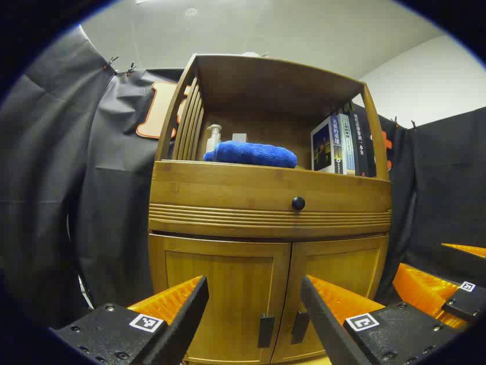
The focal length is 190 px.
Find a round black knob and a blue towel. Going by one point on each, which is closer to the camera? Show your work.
Round black knob: at (297, 203), depth ~ 32.3 cm
Blue towel: at (255, 154), depth ~ 36.6 cm
Depths: 32.3 < 36.6
Closer to the camera: round black knob
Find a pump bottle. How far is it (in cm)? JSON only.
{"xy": [213, 137], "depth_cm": 57.1}
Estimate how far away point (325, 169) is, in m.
0.556
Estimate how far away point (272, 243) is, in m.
0.321
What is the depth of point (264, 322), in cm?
28.6
